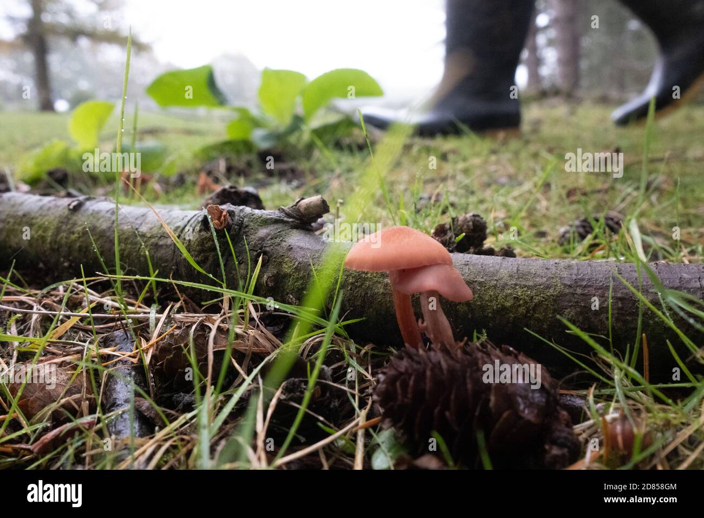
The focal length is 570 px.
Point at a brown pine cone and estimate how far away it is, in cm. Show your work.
Pixel: (476, 406)
Opposite edges: (379, 375), (578, 441)
Size in pixels = sqrt((578 - 379)^2 + (441 - 375)^2) = 210 px
True size ≈ 6.1 cm
Distance = focal length * true size / size in pixels = 570 * 6.1 / 210 = 16.6 cm
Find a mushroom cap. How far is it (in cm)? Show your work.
Pixel: (396, 250)
Opposite edges: (347, 253), (445, 248)
Size in pixels = sqrt((445 - 347)^2 + (253 - 248)^2) = 98 px
True size ≈ 3.1 cm
Distance = focal length * true size / size in pixels = 570 * 3.1 / 98 = 18.0 cm
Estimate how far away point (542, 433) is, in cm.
16.6
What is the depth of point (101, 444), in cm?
17.5
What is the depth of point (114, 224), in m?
0.26
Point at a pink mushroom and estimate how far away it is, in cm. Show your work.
Pixel: (410, 276)
Opposite edges: (377, 232), (453, 343)
Size in pixels = sqrt((453 - 377)^2 + (343 - 232)^2) = 135 px
True size ≈ 4.3 cm
Distance = focal length * true size / size in pixels = 570 * 4.3 / 135 = 18.2 cm
